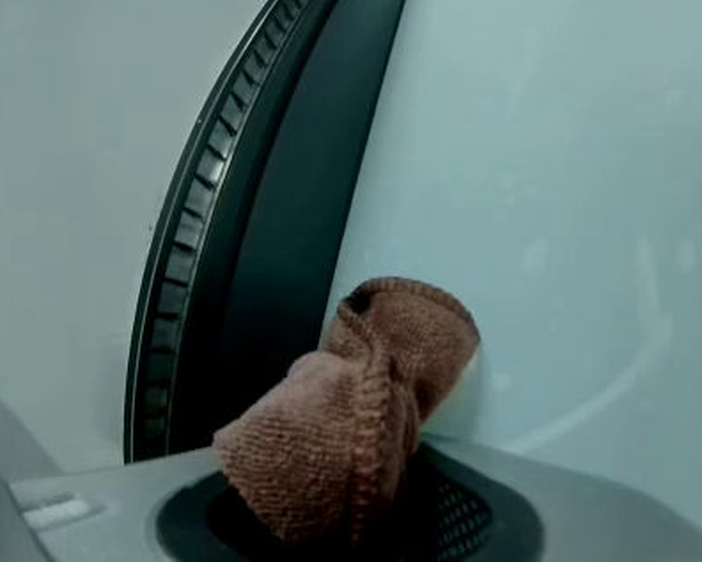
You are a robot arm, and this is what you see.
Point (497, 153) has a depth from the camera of 9.9 centimetres.
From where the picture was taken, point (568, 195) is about 7.5 centimetres away.
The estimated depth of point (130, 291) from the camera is 15.3 centimetres.
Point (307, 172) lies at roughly 13.7 centimetres from the camera.
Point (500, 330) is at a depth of 8.4 centimetres.
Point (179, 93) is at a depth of 16.0 centimetres.
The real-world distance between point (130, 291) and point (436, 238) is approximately 19.4 centimetres.
